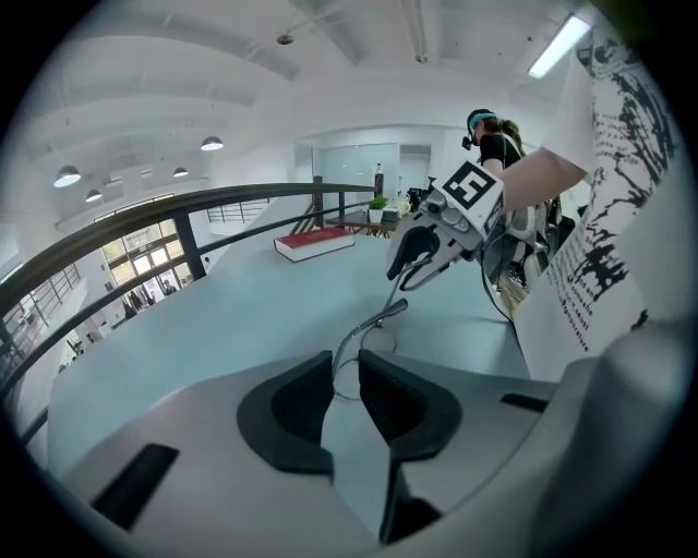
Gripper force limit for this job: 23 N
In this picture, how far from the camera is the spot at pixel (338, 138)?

From where the picture was taken, the spot at pixel (338, 138) is about 399.4 centimeters away.

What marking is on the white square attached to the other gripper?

A black and white square marker pattern

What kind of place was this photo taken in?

It is a bright indoor space with white walls, a high ceiling and a dark railing beside a pale table.

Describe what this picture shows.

A gripper's dark jaws are in the foreground over a pale table, where another gripper with a square marker is near a thin looped object, with a red book and a person wearing headgear farther back.

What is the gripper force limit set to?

23 N

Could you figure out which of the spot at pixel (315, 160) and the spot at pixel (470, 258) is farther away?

In this photo, of the spot at pixel (315, 160) and the spot at pixel (470, 258), the more distant one is the spot at pixel (315, 160).

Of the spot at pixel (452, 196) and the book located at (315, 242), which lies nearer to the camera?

Of the spot at pixel (452, 196) and the book located at (315, 242), nearest the camera position is the spot at pixel (452, 196).

